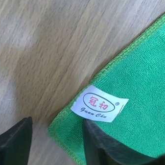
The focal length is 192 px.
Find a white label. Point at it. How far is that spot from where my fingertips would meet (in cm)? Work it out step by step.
Where the fingertips would meet: pixel (56, 121), depth: about 14.9 cm
White label: pixel (99, 103), depth: about 14.9 cm
Ahead = object depth - fingertip depth = 14.9 - 14.9 = 0.0 cm
Right of the fingertips: about 3.3 cm
Down from the fingertips: about -1.4 cm
Straight-line distance = sqrt(ahead^2 + right^2 + down^2) = sqrt(0.0^2 + 3.3^2 + (-1.4)^2) = 3.6 cm
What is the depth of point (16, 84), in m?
0.144
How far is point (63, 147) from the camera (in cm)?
16.4
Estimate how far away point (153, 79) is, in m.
0.148
